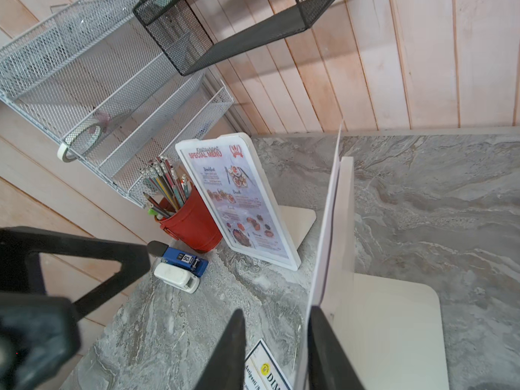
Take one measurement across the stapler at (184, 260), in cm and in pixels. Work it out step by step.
Actual size ≈ 9.8 cm
Edges: (164, 251), (205, 270)
Size in the image = √((205 - 164)² + (270 - 251)²) = 45 px
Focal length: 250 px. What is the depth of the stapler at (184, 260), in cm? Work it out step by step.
Distance = focal length × actual size / size in the image = 250 × 9.8 / 45 = 54.4 cm
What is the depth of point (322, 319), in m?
0.08
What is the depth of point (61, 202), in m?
0.54
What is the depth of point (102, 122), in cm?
50.3
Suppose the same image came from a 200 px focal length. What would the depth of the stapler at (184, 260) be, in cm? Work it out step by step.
Distance = focal length × actual size / size in the image = 200 × 9.8 / 45 = 43.6 cm
